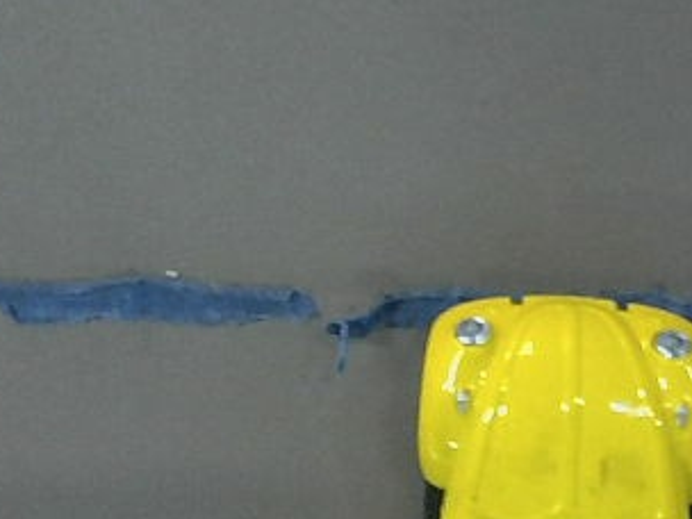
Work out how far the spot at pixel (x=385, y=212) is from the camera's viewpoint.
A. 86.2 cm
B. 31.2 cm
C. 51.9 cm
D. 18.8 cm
D. 18.8 cm
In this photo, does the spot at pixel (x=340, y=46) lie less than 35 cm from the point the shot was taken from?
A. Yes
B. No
A. Yes
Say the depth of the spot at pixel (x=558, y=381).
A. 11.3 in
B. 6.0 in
B. 6.0 in
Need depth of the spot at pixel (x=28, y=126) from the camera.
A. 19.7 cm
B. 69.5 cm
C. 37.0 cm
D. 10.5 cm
A. 19.7 cm
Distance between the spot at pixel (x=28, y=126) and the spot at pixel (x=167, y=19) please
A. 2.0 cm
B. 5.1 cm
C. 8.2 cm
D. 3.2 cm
D. 3.2 cm
